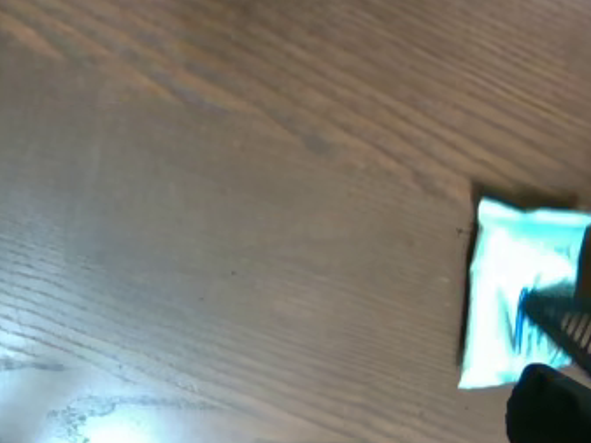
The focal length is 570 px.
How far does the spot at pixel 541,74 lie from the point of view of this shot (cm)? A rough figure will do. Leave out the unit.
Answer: 43
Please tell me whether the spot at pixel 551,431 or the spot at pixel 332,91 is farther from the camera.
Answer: spot at pixel 332,91
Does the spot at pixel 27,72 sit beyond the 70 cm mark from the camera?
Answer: no
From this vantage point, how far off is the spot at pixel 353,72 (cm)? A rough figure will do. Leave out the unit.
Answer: 39
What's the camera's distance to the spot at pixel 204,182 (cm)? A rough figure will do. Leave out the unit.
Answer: 36
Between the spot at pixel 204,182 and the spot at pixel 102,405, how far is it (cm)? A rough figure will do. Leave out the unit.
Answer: 16
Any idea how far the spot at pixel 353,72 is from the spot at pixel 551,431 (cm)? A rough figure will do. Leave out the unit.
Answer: 32
